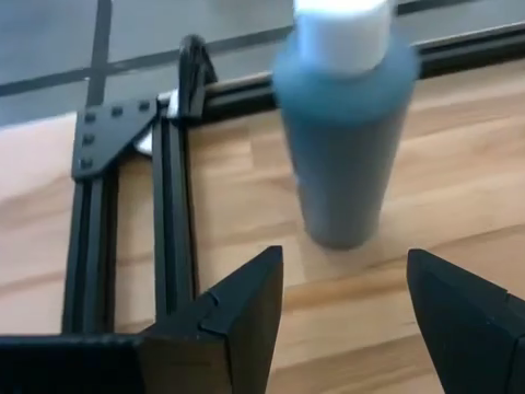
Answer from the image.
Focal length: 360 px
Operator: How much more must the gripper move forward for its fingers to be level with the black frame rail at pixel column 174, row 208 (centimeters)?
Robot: About 11.5 centimeters.
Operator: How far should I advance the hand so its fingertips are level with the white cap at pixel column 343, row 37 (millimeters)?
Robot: About 14 millimeters along the axis.
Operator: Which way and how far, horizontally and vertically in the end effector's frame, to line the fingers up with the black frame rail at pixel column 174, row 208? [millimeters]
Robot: Move the gripper 100 millimeters to the left and 27 millimeters down.
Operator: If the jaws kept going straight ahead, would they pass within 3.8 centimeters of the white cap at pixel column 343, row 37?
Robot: no
